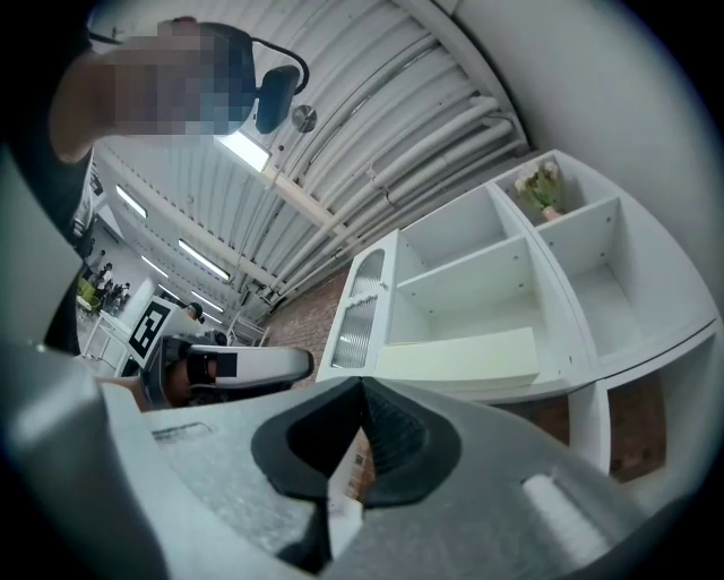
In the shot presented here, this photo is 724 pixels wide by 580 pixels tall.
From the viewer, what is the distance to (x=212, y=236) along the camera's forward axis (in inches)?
99.62

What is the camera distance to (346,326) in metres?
0.623

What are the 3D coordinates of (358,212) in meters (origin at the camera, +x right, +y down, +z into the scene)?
(-0.029, -0.714, 1.509)

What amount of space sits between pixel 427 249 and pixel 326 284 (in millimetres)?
1488

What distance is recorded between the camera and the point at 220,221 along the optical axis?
2.295 metres

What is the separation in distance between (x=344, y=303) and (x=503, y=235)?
2.482 ft

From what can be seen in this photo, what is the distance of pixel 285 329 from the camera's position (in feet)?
7.576

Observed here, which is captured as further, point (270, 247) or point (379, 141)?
point (270, 247)

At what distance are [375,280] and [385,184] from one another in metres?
0.909

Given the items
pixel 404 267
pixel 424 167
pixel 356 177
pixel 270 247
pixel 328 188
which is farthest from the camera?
pixel 270 247

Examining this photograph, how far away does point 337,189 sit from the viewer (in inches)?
64.67

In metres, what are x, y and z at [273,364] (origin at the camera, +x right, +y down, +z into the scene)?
(-0.060, 0.051, 0.103)

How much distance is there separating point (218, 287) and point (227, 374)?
19.430 feet

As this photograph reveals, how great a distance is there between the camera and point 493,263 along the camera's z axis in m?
0.382

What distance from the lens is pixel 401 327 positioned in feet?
1.669

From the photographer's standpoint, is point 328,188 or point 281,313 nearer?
point 328,188

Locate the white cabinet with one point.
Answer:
(589, 436)

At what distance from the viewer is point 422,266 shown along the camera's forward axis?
0.793m
